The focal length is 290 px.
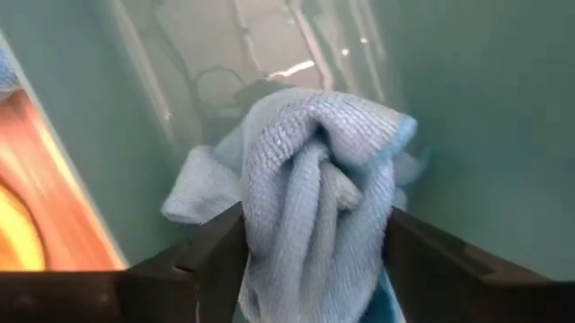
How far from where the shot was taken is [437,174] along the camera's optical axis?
16.5 centimetres

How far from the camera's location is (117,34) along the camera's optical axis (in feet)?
0.58

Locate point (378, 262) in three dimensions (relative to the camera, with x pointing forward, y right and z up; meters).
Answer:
(0.096, 0.029, -0.033)

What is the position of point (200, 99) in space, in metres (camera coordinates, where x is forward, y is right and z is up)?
(0.189, -0.057, 0.042)

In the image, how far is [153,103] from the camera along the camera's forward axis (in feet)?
0.62

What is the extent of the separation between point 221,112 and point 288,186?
118 millimetres

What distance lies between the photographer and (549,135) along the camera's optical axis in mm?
99

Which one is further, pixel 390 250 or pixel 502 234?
pixel 502 234

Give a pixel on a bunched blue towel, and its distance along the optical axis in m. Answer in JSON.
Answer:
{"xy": [314, 197], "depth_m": 0.087}

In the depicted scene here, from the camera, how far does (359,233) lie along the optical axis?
3.62 inches

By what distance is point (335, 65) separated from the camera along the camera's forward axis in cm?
18.8

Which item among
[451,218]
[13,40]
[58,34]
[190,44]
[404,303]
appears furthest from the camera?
[190,44]

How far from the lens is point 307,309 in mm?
95

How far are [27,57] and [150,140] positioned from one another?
0.250 ft

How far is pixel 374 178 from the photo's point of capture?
9.0 centimetres

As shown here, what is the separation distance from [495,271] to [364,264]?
0.129 feet

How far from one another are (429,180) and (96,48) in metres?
0.20

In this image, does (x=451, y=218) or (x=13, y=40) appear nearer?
(x=13, y=40)
